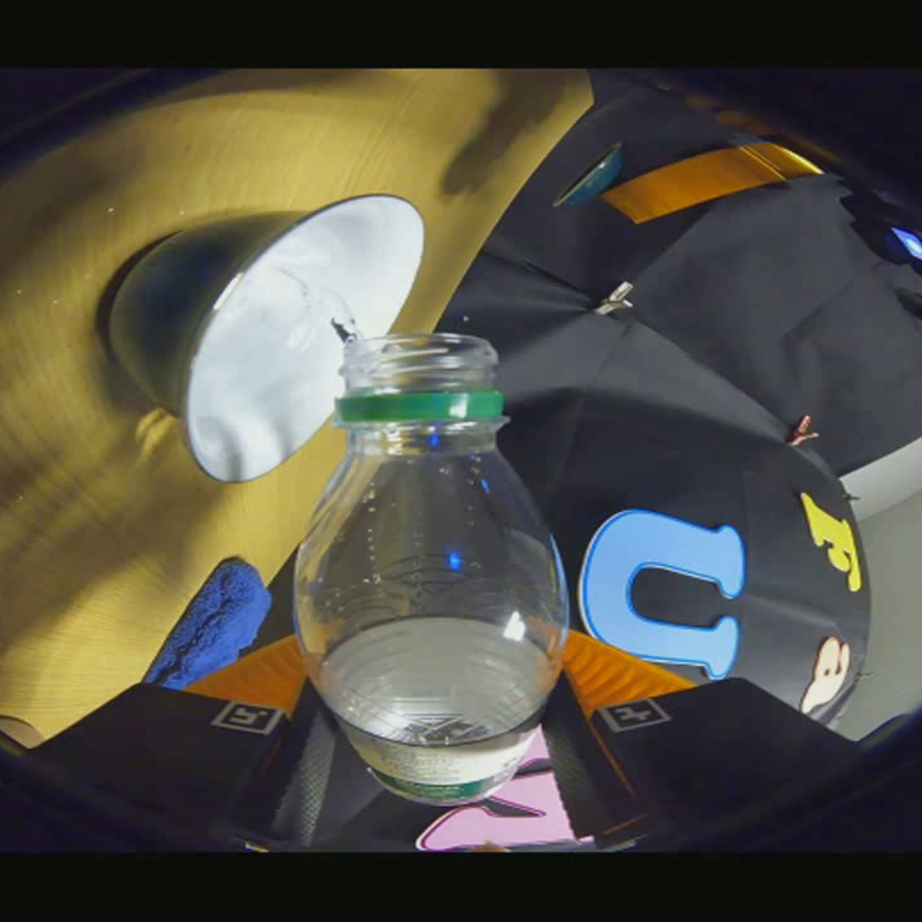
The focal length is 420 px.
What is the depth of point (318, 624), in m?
0.091
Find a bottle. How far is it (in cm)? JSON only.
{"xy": [429, 567], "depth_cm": 8.4}
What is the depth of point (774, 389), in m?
0.590
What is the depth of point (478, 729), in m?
0.088
